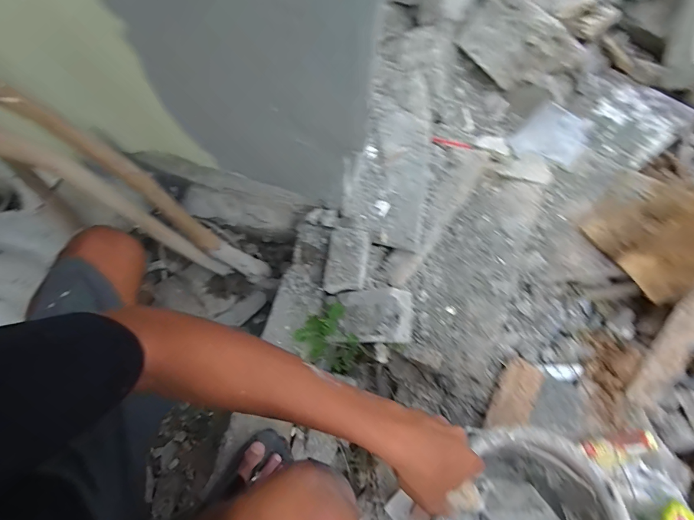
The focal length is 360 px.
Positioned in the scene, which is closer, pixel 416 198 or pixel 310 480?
pixel 310 480

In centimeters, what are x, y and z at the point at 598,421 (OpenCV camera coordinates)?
(43.8, 28.1, 62.4)

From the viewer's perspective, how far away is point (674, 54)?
0.680 metres

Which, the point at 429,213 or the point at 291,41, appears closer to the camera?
the point at 291,41

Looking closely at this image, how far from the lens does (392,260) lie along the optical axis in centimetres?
75.5

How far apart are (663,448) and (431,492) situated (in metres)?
0.518

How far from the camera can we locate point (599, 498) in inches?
18.22

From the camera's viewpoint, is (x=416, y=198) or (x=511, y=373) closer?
(x=511, y=373)

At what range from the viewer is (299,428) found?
75.6 cm

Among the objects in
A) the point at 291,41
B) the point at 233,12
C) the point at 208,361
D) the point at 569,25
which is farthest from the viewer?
the point at 569,25

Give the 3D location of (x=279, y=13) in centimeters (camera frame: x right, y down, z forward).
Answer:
(-8.4, -30.6, 44.4)

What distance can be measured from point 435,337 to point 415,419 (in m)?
0.359

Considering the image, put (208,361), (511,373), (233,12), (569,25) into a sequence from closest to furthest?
(208,361) < (233,12) < (511,373) < (569,25)

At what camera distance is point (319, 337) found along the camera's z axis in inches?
28.22

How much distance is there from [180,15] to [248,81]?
127 millimetres

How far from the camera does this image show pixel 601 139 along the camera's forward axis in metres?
0.722

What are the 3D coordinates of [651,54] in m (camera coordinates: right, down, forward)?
(0.595, -0.401, 0.699)

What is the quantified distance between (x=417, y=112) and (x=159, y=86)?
507mm

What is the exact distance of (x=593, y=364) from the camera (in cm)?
65.1

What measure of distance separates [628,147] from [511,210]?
24.7cm

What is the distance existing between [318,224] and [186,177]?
12.61 inches

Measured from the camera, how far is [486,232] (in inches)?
28.32

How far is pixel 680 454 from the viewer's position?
23.77 inches
